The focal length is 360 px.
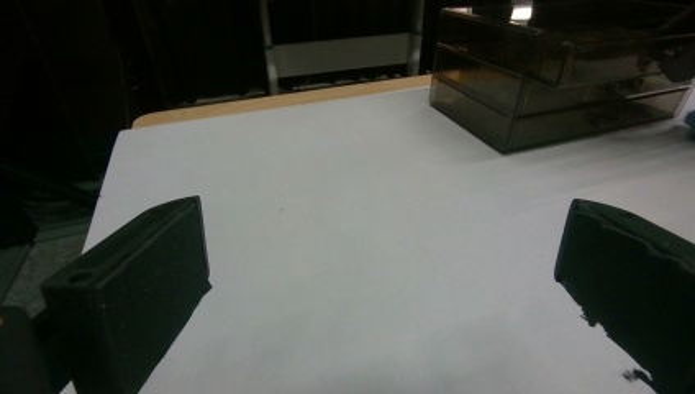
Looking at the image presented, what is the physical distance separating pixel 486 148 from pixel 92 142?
1.311m

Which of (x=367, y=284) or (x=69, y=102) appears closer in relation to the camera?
(x=367, y=284)

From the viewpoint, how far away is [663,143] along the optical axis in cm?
33.9

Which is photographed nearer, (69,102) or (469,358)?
(469,358)

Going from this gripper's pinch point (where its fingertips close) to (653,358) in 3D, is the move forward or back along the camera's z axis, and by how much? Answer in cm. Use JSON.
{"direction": "back", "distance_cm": 4.7}

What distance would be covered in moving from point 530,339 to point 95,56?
4.381 feet

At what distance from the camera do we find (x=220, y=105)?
0.481m

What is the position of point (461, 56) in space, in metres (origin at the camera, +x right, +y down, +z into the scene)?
(0.111, -0.137, 0.346)

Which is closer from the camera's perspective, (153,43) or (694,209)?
(694,209)

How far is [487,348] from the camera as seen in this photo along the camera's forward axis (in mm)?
173

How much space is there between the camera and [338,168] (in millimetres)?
309

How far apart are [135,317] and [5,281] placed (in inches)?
54.90

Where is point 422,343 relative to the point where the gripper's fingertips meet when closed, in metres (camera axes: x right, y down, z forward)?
(0.027, 0.065, 0.062)

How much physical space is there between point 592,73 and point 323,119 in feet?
0.831

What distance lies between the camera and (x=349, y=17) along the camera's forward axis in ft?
5.654

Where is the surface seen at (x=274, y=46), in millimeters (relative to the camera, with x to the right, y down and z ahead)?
(-350, -720, 1698)

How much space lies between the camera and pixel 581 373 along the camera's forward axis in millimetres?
162

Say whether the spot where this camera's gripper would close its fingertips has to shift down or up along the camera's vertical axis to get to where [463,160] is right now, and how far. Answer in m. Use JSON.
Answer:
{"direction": "up", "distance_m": 0.041}

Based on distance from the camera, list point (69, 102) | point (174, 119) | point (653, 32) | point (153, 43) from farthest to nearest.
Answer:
point (153, 43), point (69, 102), point (174, 119), point (653, 32)

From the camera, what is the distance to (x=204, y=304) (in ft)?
0.642

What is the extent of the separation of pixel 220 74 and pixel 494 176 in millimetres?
1668

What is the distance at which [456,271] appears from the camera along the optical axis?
21.2 cm

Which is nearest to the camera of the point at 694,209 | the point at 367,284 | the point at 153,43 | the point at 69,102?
the point at 367,284

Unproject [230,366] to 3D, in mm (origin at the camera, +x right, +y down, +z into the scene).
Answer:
(-56, 80, 168)

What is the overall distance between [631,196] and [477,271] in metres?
0.158

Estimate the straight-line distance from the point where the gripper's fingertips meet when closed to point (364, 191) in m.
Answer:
0.167

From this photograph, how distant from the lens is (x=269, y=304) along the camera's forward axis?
0.643 ft
